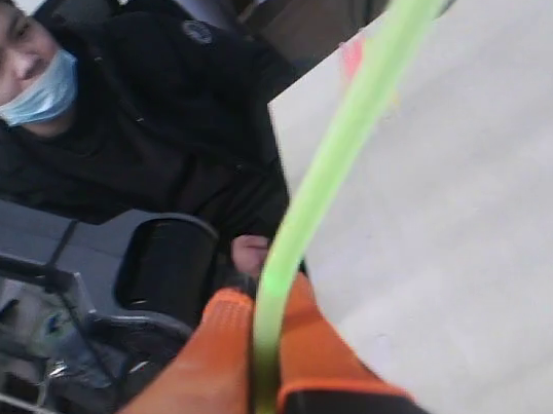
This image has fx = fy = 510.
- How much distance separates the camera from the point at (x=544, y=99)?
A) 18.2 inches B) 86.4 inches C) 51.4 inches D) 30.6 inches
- A)
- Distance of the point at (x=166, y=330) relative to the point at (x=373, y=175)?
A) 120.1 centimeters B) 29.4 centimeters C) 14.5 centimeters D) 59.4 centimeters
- B)
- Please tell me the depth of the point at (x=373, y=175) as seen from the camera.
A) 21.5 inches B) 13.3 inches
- A)
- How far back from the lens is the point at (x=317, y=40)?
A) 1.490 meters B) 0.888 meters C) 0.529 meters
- A)
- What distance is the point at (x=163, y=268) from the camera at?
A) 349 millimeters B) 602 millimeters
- A)
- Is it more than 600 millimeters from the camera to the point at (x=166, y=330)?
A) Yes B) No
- B)
